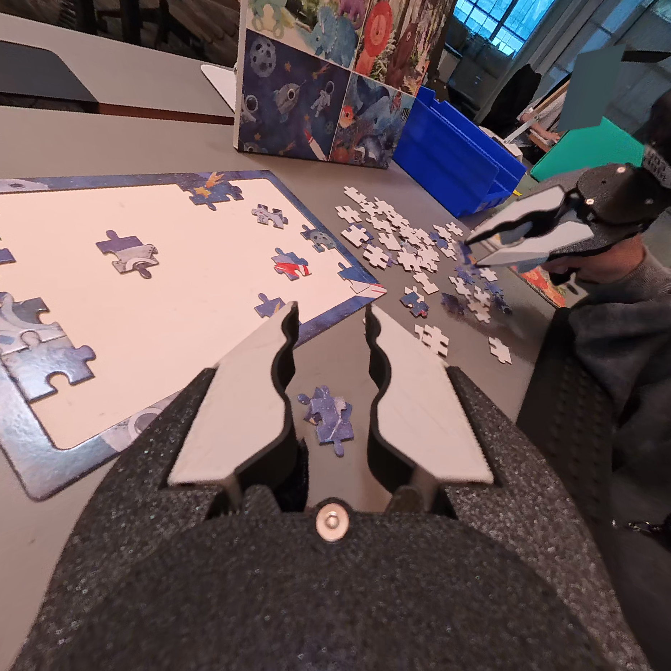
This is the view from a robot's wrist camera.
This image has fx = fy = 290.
Guess how far the spot at pixel (438, 478) is from the lens. 6.3cm.
Distance of the spot at pixel (430, 333) from the lens? 31.2cm.
So how much further back is the spot at pixel (437, 290) than the spot at pixel (360, 398), then? 14.2cm.
Seen from the camera, which is farther off, the spot at pixel (454, 194) or the spot at pixel (401, 223)? The spot at pixel (454, 194).
Camera distance of the spot at pixel (419, 18)? 38.5cm.
